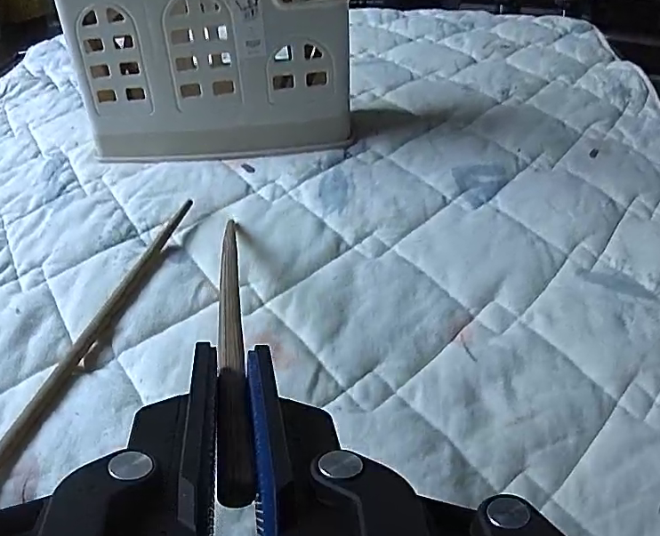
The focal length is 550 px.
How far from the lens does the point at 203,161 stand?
36.8 centimetres

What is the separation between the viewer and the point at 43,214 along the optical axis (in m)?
0.326

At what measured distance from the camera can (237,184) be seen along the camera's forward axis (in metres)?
0.344

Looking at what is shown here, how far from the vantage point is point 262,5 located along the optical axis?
305mm

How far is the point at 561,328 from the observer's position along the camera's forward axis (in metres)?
0.251

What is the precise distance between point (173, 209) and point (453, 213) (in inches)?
6.70

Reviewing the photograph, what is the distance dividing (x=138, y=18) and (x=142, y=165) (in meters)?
0.109

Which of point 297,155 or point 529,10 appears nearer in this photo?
point 297,155

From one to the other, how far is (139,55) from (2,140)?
0.201m

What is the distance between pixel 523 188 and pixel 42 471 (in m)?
0.311

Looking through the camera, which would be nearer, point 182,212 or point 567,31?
point 182,212

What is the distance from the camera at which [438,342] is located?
9.76 inches

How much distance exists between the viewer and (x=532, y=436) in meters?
0.208

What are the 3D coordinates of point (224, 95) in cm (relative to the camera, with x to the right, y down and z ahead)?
(-6.7, -11.4, 34.4)

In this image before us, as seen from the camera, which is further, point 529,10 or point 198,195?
point 529,10

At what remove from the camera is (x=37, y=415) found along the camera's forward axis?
210mm

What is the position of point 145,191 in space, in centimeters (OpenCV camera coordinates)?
(-11.9, -4.9, 33.9)

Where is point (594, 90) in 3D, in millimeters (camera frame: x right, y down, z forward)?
(254, -156, 451)

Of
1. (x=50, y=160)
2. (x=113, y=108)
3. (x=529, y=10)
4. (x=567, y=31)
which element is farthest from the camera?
(x=529, y=10)

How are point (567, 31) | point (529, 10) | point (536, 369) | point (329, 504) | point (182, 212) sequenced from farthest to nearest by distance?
point (529, 10), point (567, 31), point (182, 212), point (536, 369), point (329, 504)

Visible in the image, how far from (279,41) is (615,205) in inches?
9.52

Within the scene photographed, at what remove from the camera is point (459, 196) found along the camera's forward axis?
33.3 cm

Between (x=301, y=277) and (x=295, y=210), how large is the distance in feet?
0.189
